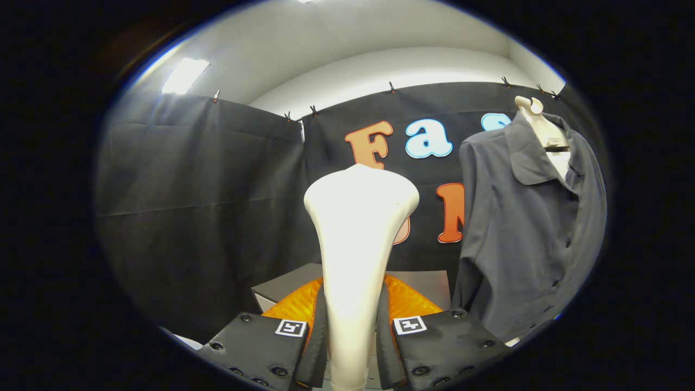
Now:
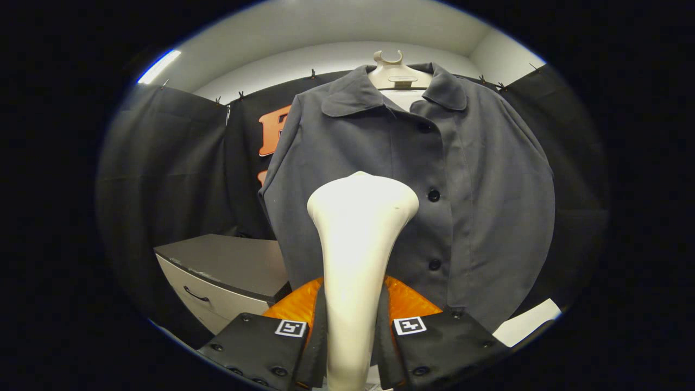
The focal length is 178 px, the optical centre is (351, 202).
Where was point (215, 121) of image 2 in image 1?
[291, 139]
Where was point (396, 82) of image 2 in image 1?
[549, 145]
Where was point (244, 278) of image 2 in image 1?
hidden
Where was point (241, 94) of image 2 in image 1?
[313, 109]
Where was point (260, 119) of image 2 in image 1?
[347, 138]
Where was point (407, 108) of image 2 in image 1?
[563, 180]
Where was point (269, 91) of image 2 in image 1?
[346, 106]
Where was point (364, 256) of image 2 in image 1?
moved
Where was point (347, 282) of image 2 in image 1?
moved
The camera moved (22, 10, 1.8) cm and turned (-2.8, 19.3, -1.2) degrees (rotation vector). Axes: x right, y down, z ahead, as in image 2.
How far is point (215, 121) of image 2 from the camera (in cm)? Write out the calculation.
In image 1: (291, 139)
Lens distortion: too large to triangulate
Depth by eye ≈ 79.8 cm
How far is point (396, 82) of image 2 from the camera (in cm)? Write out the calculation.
In image 1: (549, 145)
Lens distortion: too large to triangulate
Depth by eye ≈ 21.5 cm
